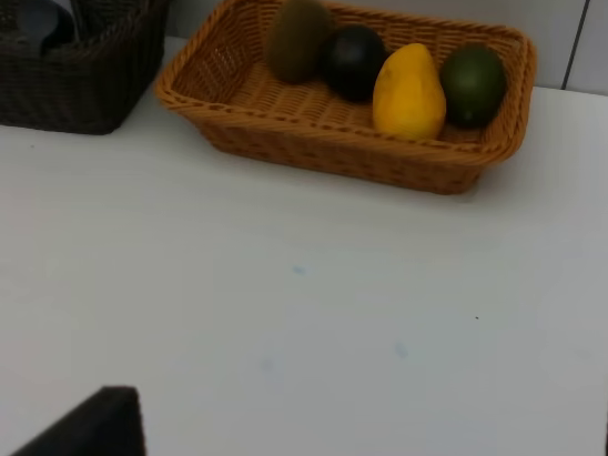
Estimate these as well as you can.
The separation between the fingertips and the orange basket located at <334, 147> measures 43.7 centimeters.
